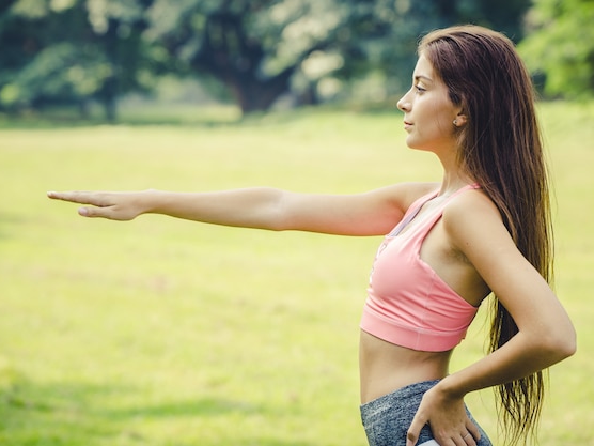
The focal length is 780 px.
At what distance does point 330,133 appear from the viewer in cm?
2458

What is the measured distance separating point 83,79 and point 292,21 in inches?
406

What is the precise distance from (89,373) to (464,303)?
3991 millimetres

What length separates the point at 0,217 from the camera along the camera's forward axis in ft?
37.3

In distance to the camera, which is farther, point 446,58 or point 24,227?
point 24,227

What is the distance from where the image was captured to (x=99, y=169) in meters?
16.7

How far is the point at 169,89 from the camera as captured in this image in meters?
73.2

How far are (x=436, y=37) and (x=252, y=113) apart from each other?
35597 millimetres

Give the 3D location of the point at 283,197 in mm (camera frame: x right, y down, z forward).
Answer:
(-37, -72, 2192)

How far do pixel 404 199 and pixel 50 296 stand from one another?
5.72 m

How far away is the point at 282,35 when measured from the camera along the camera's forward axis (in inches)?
1245

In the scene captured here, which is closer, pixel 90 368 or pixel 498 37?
pixel 498 37

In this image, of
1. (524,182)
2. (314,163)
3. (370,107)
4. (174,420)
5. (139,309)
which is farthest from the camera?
(370,107)

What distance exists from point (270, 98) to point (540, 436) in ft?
115

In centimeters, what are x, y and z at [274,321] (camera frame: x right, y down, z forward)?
(-19, 82, 658)

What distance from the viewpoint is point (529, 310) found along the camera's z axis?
153 centimetres

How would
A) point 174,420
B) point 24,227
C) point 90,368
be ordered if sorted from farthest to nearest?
point 24,227 → point 90,368 → point 174,420

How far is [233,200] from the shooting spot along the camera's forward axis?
2152mm

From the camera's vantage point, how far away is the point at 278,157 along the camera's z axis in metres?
19.1

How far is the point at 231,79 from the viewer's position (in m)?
38.2

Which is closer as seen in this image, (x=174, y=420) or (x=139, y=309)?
(x=174, y=420)

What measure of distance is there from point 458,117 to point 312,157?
57.5 ft

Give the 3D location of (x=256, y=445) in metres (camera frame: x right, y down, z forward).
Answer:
(-0.21, 1.17, 4.13)
